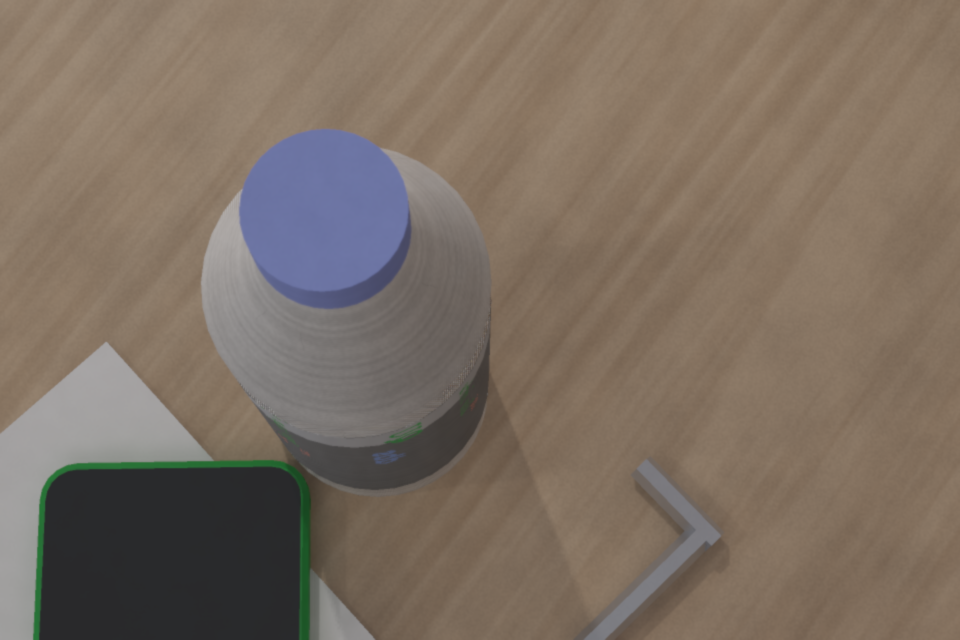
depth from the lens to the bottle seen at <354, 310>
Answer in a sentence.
From where the picture was taken, the bottle seen at <354, 310> is about 30.7 centimetres away.
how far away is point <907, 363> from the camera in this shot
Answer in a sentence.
The distance from the camera to point <907, 363> comes out to 45.4 centimetres.
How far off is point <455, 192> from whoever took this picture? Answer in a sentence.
Relative to the camera, point <455, 192> sits at a depth of 34.3 centimetres.
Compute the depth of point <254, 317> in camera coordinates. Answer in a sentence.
The distance between the lens and point <254, 317> is 31.9 centimetres.
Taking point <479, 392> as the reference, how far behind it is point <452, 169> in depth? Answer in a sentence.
The depth gap between point <479, 392> and the farther point <452, 169> is 7.2 centimetres.
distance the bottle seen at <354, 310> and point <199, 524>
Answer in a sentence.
Measured in 3D, the distance from the bottle seen at <354, 310> to point <199, 524> is 14.8 centimetres.
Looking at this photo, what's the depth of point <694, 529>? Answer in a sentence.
From where the picture was taken, point <694, 529> is about 43.8 centimetres away.
